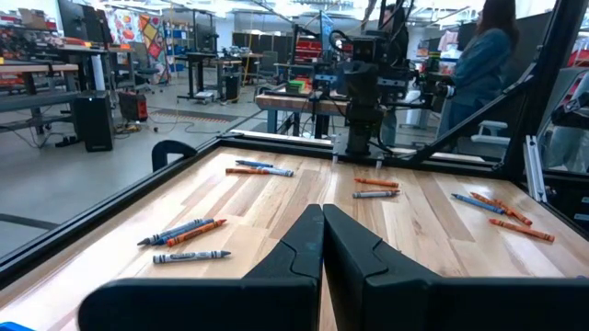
Question: How far does the camera sit from the orange crayon seen at column 187, row 235, in inches? Tell me briefly.
Answer: 16.1 inches, roughly.

Question: lateral delta fingertips to the orange crayon seen at column 187, row 235
Measure in inches. Tell me briefly.
Answer: Best guess: 6.4 inches left.

